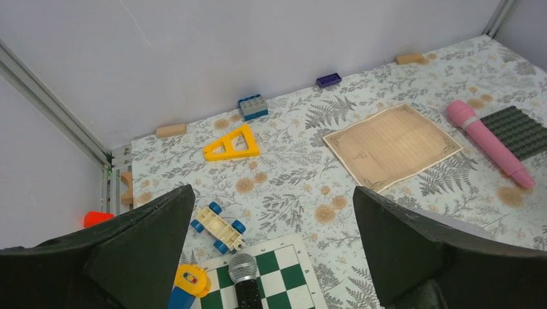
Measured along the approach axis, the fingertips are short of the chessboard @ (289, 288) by 5.2 centimeters.
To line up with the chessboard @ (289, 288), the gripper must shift right.
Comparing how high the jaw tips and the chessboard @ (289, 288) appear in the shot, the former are higher.
